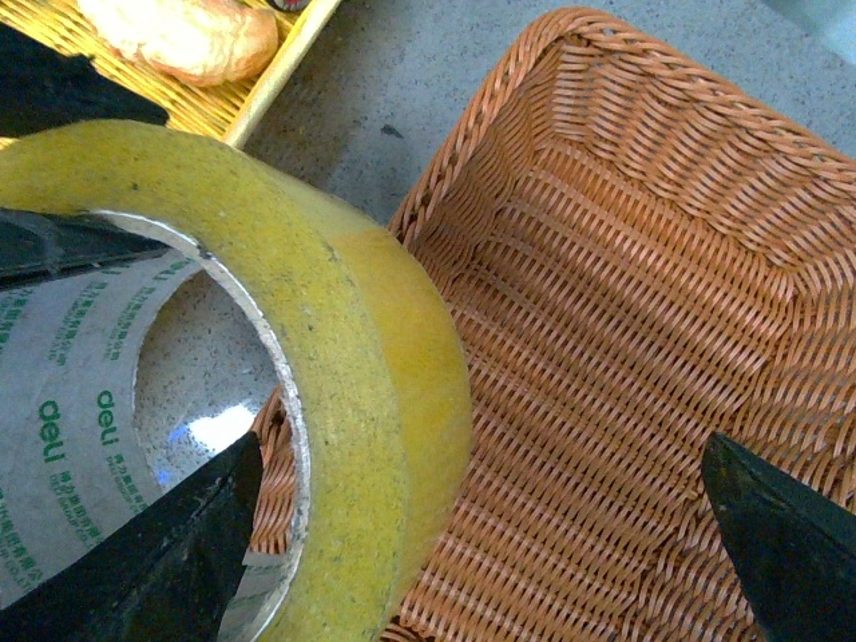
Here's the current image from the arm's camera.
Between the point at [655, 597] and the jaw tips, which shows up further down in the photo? the point at [655, 597]
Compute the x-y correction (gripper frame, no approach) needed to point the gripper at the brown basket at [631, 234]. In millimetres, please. right 103 millimetres; down 33 millimetres
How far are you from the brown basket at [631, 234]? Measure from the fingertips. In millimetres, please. 231 millimetres
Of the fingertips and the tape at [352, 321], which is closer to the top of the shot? the tape at [352, 321]
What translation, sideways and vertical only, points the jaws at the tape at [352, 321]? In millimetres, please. left 21 millimetres; up 26 millimetres
